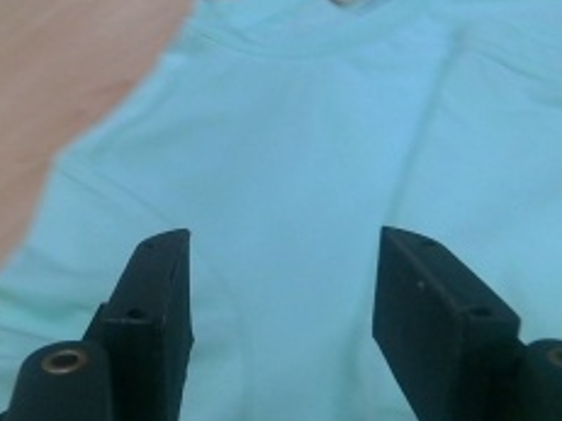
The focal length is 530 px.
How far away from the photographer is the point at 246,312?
18.3cm

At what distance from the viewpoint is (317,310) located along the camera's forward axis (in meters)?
0.183

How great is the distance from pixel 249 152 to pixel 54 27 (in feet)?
0.430

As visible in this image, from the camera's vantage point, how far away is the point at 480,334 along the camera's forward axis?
0.238 ft

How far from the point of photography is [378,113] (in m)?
0.224

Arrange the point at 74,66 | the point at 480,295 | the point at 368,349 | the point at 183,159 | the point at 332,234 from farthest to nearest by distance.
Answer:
the point at 74,66, the point at 183,159, the point at 332,234, the point at 368,349, the point at 480,295

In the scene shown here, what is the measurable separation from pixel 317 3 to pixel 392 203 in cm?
11.2

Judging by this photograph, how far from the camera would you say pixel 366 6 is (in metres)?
0.254

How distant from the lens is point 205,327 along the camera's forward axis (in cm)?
18.1

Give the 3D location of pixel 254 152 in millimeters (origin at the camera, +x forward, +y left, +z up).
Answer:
(218, 12, 24)

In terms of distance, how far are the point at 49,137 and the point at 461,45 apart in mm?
184

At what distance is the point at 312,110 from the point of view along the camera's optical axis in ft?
0.743

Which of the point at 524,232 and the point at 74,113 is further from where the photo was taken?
the point at 74,113

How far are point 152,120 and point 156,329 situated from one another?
0.567 ft

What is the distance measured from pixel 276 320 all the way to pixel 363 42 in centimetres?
13.3

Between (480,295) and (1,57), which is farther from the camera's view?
(1,57)

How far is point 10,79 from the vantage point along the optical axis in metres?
0.248

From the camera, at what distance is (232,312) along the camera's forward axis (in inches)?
7.22

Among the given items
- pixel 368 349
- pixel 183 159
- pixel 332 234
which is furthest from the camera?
pixel 183 159

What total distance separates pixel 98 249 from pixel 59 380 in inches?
5.68

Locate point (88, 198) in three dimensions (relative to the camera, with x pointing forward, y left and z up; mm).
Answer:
(211, 79, 5)

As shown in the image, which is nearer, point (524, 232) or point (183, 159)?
point (524, 232)

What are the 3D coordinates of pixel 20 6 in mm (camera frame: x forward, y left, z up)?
(273, 138, 109)
